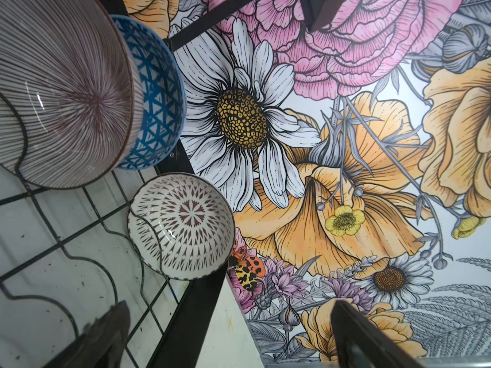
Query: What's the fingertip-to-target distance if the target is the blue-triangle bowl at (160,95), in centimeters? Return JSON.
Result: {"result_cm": 20.9}
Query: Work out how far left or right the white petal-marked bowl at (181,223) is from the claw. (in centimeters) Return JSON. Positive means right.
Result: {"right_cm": -6.0}
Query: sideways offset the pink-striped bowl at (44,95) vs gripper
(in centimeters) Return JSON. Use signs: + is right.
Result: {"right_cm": -13.9}
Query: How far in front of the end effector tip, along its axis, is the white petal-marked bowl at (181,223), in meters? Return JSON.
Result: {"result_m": 0.155}
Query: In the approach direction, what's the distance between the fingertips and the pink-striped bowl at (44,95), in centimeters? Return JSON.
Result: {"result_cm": 11.1}
